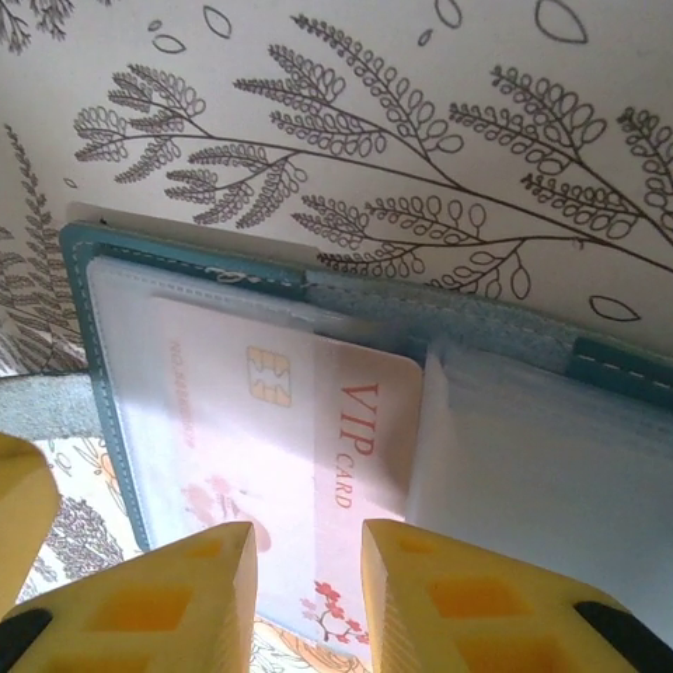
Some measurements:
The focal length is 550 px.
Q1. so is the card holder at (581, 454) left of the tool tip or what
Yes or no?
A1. no

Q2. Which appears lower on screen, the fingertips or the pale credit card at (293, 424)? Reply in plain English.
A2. In the image, the fingertips appear lower than the pale credit card at (293, 424).

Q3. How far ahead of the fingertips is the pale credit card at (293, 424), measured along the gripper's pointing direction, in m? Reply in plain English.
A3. The approach-axis offset between the TCP and the pale credit card at (293, 424) is 0.017 m.

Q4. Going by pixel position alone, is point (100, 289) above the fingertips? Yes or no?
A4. Yes.

